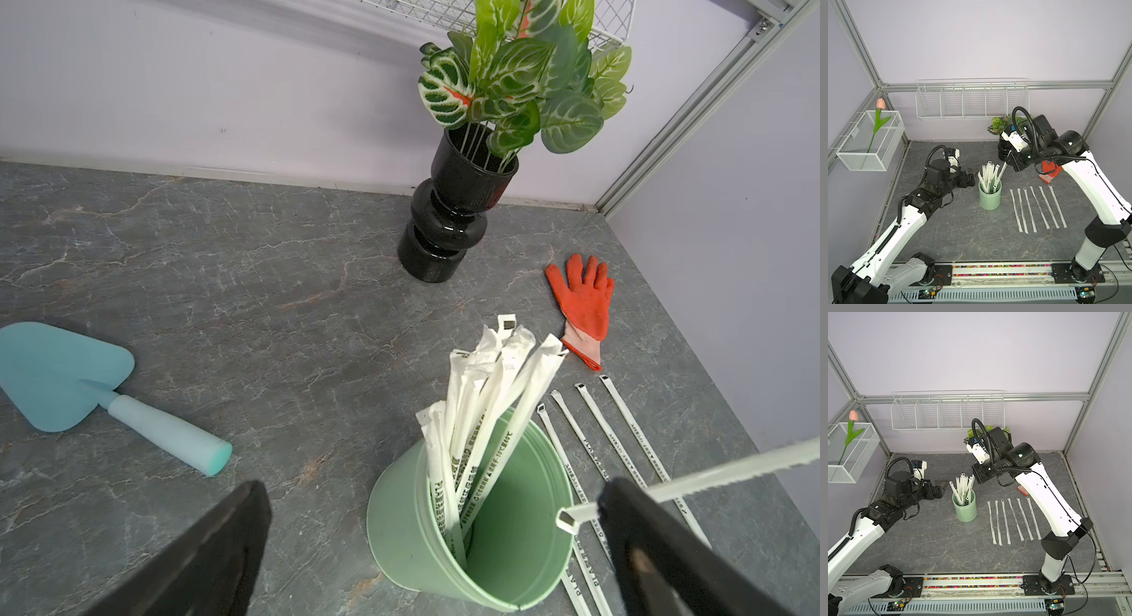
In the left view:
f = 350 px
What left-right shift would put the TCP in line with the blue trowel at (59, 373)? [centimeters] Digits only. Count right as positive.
-30.4
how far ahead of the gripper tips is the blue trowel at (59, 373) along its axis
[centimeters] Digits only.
16.7
